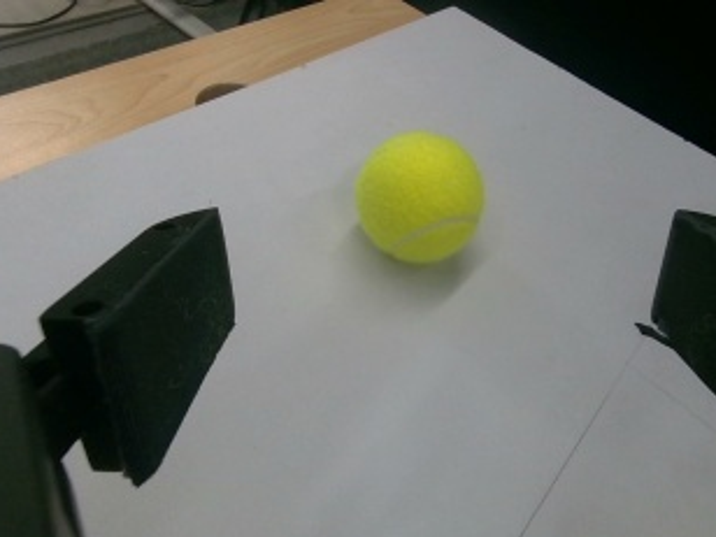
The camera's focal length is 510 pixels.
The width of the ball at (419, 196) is 0.063 metres.
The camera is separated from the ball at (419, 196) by 0.232 metres.
